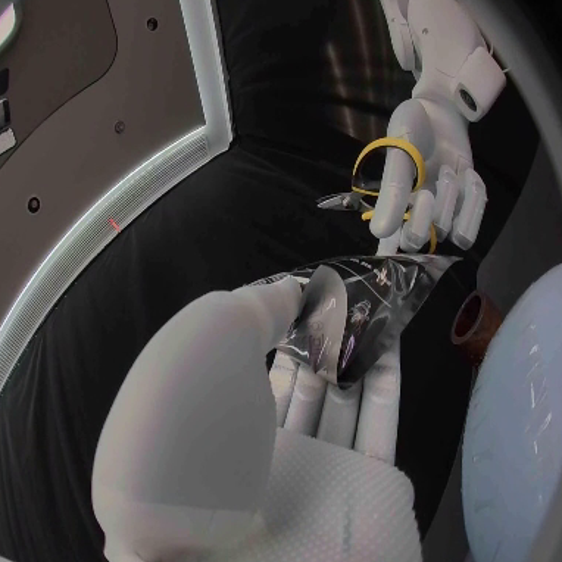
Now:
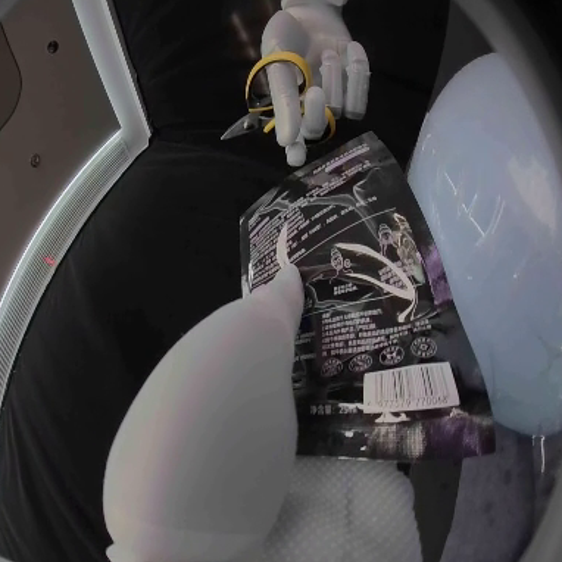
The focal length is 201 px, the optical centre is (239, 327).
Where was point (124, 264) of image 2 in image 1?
[183, 255]
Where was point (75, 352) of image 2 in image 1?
[118, 319]
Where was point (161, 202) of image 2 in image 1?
[230, 209]
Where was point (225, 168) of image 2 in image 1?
[299, 198]
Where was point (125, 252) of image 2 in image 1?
[187, 245]
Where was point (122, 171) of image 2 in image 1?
[199, 165]
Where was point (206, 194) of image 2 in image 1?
[276, 218]
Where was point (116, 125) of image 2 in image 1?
[202, 120]
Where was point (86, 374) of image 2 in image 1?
[122, 343]
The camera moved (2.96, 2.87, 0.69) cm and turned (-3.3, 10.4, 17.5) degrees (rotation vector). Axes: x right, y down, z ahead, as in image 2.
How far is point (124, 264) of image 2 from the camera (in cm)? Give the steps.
Match in image 1: (183, 255)
Lens distortion: too large to triangulate
Depth ~ 82.3 cm
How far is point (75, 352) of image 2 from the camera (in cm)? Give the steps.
Match in image 1: (118, 319)
Lens distortion: too large to triangulate
Depth ~ 71.0 cm
